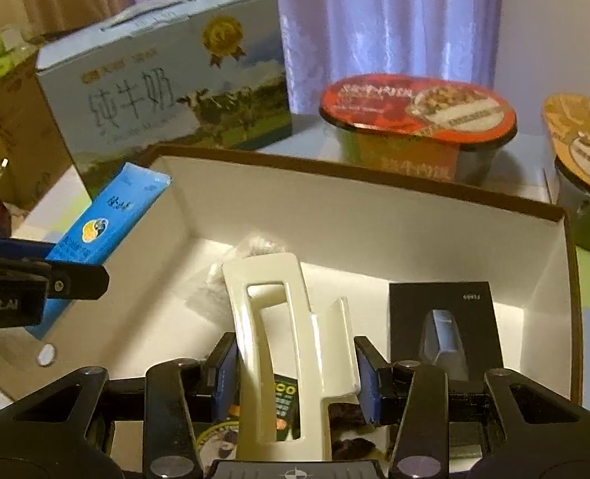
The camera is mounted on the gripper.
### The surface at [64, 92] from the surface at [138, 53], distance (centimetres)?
8.6 cm.

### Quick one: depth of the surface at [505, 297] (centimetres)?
31.5 cm.

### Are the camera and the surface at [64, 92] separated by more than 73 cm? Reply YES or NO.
NO.

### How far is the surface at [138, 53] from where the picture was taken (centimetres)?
37.6 cm.

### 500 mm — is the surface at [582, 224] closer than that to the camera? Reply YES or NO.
YES.

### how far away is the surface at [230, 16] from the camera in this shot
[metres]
0.401 m.

